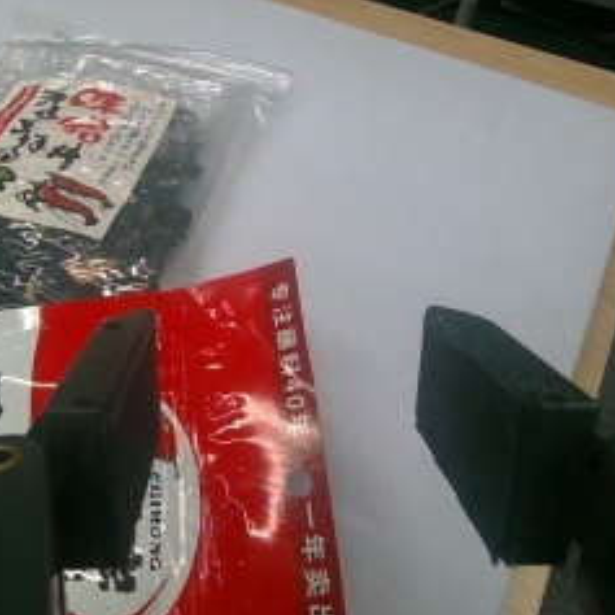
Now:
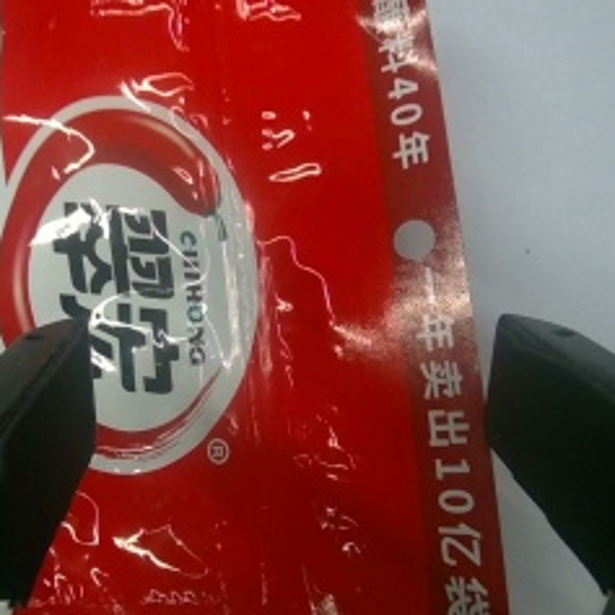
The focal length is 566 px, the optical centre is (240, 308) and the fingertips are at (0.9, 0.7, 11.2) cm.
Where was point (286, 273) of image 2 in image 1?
[219, 504]
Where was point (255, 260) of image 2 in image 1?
[199, 494]
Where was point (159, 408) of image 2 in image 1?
[125, 604]
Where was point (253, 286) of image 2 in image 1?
[197, 513]
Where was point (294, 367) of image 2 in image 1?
[222, 572]
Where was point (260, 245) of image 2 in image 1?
[203, 483]
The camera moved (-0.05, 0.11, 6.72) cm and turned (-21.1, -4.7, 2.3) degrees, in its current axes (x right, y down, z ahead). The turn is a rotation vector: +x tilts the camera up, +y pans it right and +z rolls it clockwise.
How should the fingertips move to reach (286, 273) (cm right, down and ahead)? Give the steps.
Match in image 1: (219, 504)
Lens distortion: small
Without the rotation = (219, 504) rotated by (21.1, 4.7, -2.3) degrees = (269, 288)
Disparity in x = 269 - 286 = -17 px
Pixels from centre = 269 - 240 = 29 px
Depth = (focal length · move right - pixels from centre · move ahead) / disparity = (566 · (-0.05) - 29 · 6.72) / (-17) = (-28.3 - 194.88) / (-17) = -223.18 / (-17) = 13.1 cm
Right of the camera = (x - centre x) · depth / focal length = (286 - 240) · 13.1 / 566 = 1.1 cm
Down from the camera = (y - centre y) · depth / focal length = (273 - 308) · 13.1 / 566 = -0.8 cm
From the fingertips = (right, down, depth) - fingertips = (1.1, -0.8, 13.1) - (0.9, 0.7, 11.2) = (0.2, -1.5, 1.9) cm
If I closed now, would that point be between the fingertips? no
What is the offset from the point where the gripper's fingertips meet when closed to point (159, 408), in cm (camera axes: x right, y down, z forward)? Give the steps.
Match in image 1: (125, 604)
Lens distortion: small, but the point shifts too little to triangulate reliably
Depth ≈ 13.6 cm
Right of the camera = (x - centre x) · depth / focal length = (159 - 240) · 13.6 / 566 = -1.9 cm
Down from the camera = (y - centre y) · depth / focal length = (408 - 308) · 13.6 / 566 = 2.4 cm
From the fingertips = (right, down, depth) - fingertips = (-1.9, 2.4, 13.6) - (0.9, 0.7, 11.2) = (-2.8, 1.7, 2.4) cm
If I closed now, would that point be between the fingertips? no
